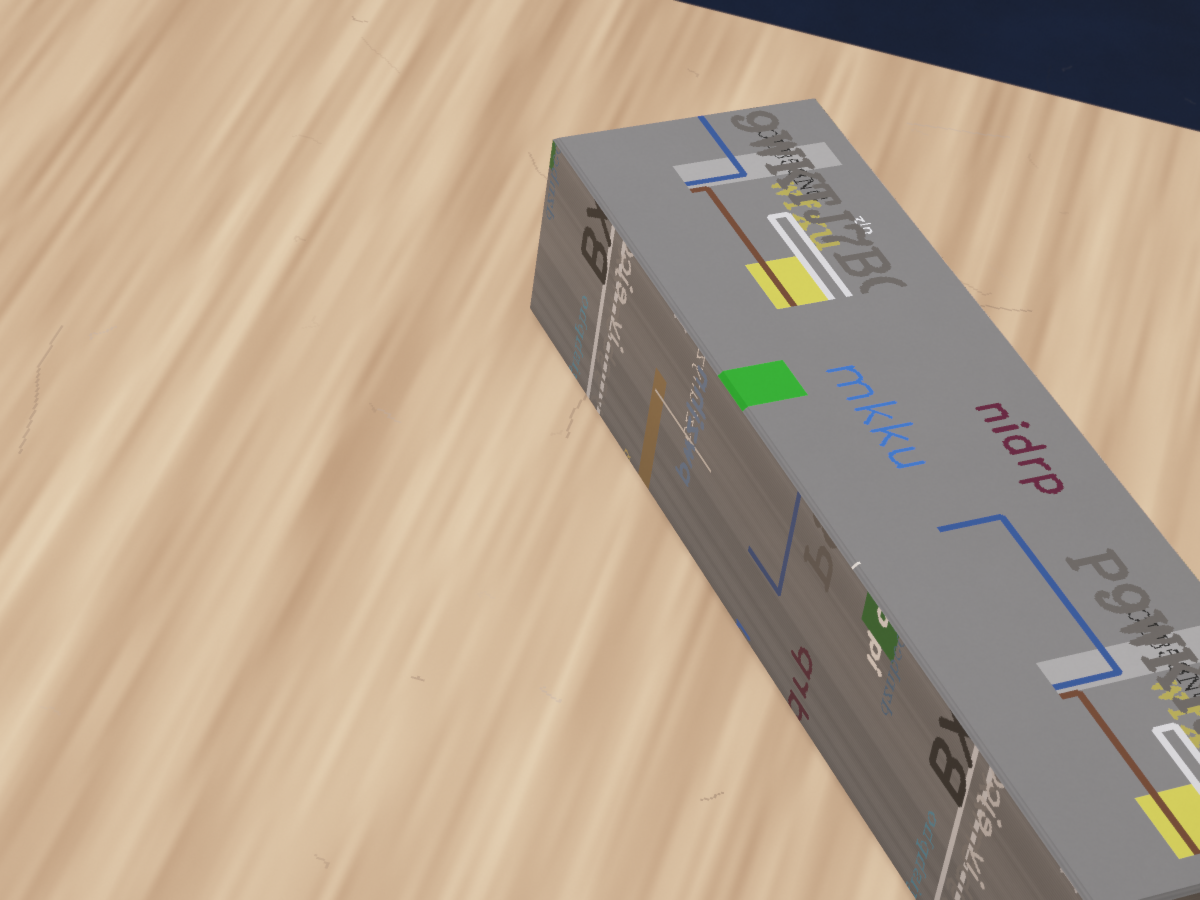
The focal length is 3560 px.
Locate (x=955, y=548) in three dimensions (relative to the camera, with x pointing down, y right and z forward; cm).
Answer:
(1.4, 5.2, 51.6)

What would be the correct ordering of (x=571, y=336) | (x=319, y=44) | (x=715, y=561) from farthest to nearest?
(x=319, y=44) > (x=571, y=336) > (x=715, y=561)

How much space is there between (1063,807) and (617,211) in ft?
0.459

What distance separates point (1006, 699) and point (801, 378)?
0.237ft

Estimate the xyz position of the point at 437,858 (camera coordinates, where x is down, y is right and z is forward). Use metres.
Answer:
(0.058, -0.023, 0.507)

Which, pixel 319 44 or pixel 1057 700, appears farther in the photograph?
pixel 319 44

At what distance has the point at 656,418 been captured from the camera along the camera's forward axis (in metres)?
0.566

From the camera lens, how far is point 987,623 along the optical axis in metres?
0.505

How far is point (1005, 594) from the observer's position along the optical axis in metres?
0.510

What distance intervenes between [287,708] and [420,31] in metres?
0.186

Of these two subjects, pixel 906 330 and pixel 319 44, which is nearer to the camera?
pixel 906 330

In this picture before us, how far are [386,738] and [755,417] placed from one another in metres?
0.073

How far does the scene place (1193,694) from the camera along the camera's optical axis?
49.8 cm

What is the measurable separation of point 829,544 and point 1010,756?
49 mm

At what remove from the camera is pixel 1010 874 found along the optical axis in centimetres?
48.3

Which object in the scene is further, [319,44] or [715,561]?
[319,44]

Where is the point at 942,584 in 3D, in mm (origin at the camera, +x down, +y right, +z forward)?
(19, 49, 510)

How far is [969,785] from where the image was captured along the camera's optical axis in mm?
490

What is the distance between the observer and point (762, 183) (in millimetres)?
581

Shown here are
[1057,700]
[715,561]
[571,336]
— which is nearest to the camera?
[1057,700]

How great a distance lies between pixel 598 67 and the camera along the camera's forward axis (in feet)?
2.193

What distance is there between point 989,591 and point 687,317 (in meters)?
0.072

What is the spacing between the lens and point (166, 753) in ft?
1.696
